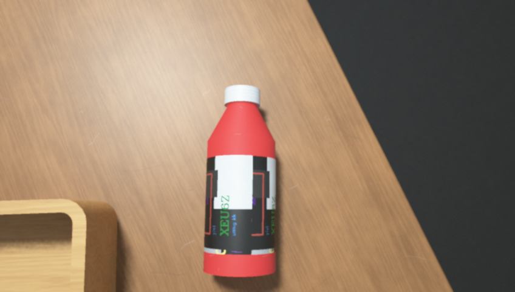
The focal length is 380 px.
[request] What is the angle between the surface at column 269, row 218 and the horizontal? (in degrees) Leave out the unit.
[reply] 52
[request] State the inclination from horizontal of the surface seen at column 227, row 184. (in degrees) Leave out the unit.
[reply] 22
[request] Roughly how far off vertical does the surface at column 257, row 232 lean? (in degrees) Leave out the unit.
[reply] 63
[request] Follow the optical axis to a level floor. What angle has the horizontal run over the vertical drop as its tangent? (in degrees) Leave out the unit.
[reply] 10
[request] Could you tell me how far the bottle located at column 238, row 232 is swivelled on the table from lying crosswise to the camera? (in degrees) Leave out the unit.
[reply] 89
